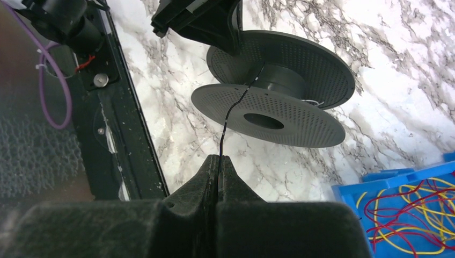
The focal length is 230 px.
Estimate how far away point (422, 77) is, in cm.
40.7
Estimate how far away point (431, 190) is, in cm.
35.5
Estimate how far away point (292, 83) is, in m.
0.28
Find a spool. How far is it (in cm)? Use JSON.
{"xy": [279, 115], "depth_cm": 26.1}
